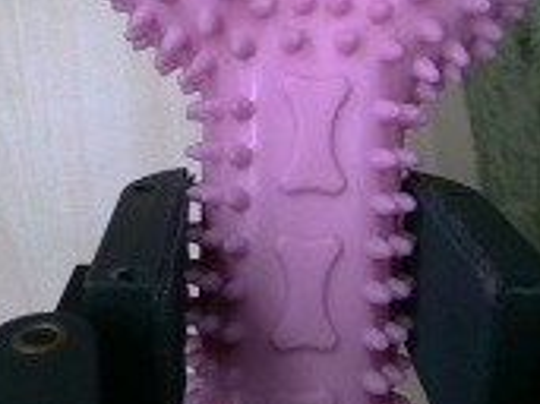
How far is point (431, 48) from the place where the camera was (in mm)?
83

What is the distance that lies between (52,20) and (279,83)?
0.203 metres

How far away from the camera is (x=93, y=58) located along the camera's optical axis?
25.4 cm

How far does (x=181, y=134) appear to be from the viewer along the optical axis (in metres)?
0.247

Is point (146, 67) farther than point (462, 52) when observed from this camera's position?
Yes

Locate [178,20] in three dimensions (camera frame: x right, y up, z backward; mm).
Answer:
(-11, 22, -83)

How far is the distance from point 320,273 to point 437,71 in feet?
0.092

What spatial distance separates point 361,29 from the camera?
0.082 metres

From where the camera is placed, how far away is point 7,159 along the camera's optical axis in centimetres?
25.1

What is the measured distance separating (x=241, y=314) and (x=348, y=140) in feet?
0.080

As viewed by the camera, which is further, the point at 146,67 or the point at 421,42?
the point at 146,67

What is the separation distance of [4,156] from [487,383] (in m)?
0.220

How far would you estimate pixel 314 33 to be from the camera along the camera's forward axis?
8.2 centimetres

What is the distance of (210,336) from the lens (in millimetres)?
84

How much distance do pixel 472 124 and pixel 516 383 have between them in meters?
0.176

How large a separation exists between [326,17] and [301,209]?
0.023m

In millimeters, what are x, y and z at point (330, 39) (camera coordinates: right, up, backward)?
(7, 20, -82)

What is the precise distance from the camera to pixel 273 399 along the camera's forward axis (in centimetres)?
8.1

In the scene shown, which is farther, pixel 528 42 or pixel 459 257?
pixel 528 42

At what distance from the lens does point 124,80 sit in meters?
0.252

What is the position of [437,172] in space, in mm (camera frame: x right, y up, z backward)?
(56, 10, -238)
